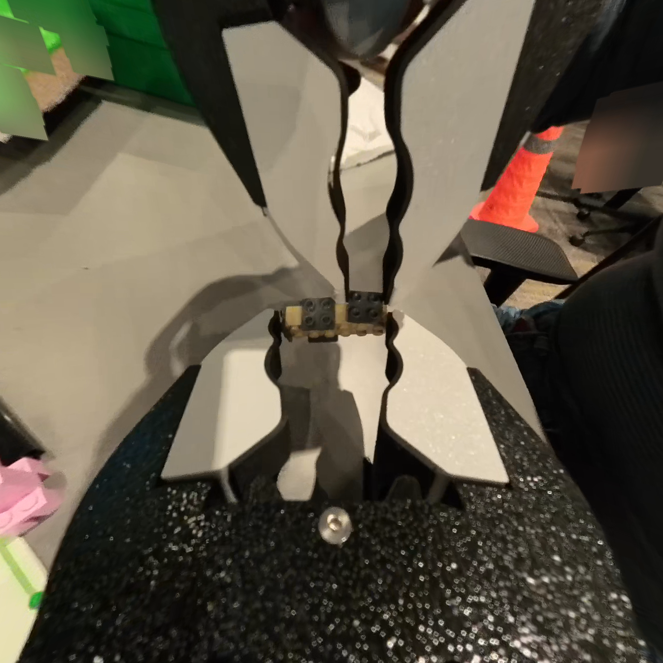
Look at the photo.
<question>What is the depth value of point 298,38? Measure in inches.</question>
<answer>2.5 in.</answer>
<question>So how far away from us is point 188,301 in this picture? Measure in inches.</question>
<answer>7.7 in.</answer>
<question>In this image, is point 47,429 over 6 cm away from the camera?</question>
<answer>Yep.</answer>
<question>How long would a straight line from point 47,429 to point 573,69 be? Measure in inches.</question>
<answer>16.6 in.</answer>
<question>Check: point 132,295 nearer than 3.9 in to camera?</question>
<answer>Nope.</answer>
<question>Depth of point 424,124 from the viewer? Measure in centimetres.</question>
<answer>7.2 cm.</answer>
